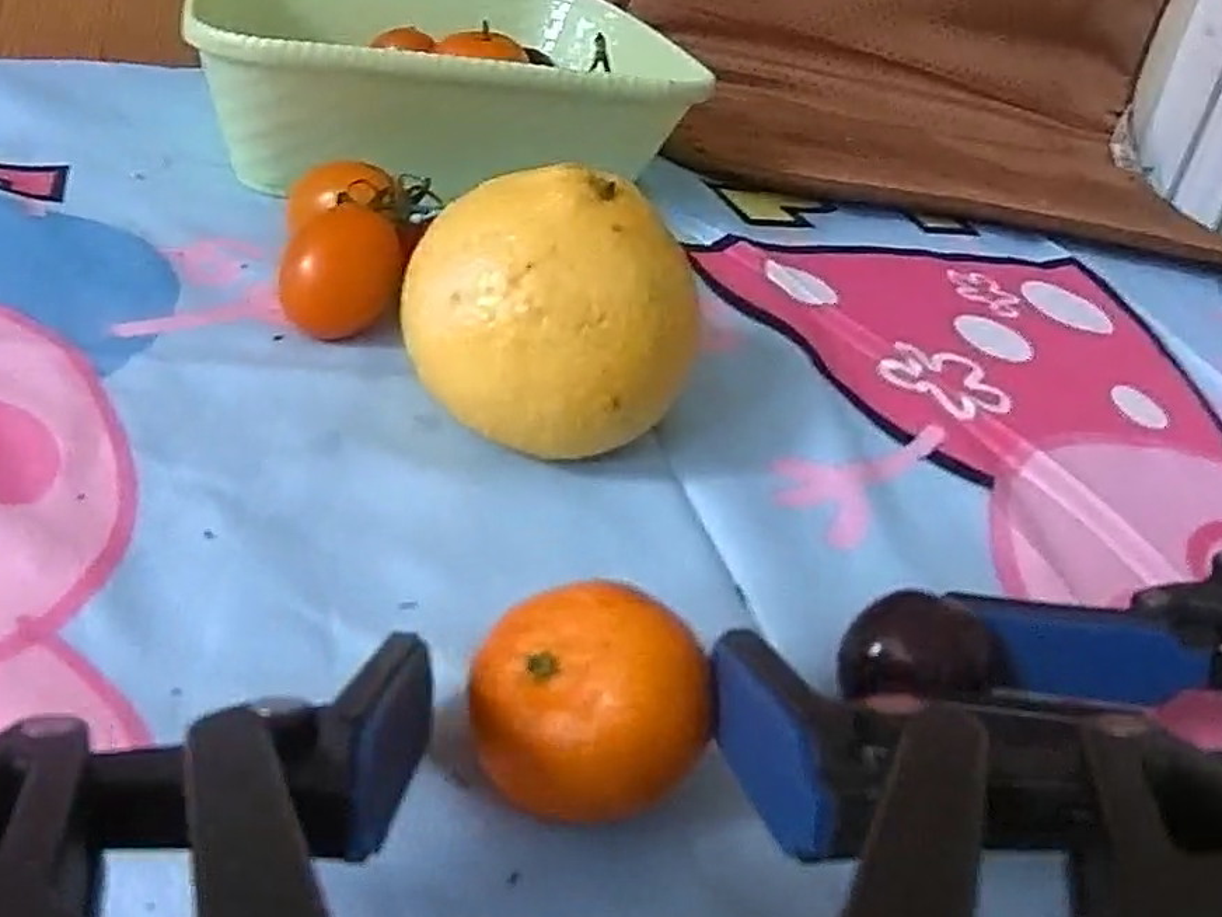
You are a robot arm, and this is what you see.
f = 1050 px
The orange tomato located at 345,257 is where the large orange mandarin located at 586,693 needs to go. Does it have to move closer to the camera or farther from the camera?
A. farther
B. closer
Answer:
A
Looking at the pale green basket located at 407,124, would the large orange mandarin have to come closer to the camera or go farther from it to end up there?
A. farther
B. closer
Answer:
A
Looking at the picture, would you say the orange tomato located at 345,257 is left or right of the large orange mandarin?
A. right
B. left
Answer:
B
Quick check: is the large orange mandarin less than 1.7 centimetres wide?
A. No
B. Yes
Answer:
A
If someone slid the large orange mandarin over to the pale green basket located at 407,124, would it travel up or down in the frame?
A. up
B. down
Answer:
A
